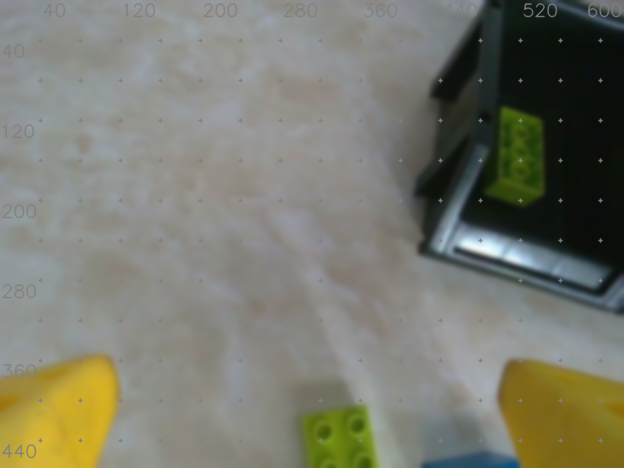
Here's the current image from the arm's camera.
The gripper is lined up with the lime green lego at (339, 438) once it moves 1.5 centimeters to the right and 8.8 centimeters down.
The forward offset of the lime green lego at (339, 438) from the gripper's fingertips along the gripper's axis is 4.8 centimeters.
